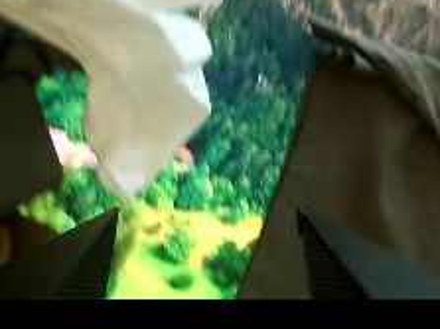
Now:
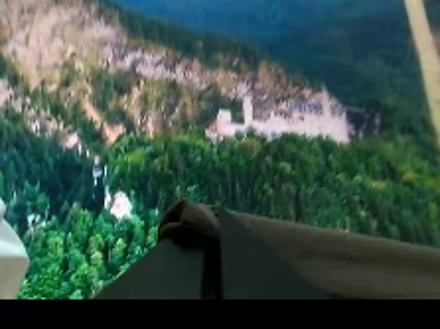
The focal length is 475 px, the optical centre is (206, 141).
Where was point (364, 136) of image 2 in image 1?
out of view
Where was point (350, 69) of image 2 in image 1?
out of view
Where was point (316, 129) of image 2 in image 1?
out of view
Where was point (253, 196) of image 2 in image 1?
out of view
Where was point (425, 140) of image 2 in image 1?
out of view
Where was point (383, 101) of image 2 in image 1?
out of view
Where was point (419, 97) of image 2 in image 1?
out of view
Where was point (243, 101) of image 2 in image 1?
out of view
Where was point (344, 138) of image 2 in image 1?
out of view
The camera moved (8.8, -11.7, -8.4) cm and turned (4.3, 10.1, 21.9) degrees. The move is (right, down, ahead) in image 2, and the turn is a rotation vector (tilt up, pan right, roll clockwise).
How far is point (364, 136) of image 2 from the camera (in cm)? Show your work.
Same point in image 1: out of view, so can't triangulate
Depth ≈ 63.7 cm
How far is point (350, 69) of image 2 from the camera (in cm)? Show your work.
Same point in image 1: out of view, so can't triangulate
Depth ≈ 69.0 cm
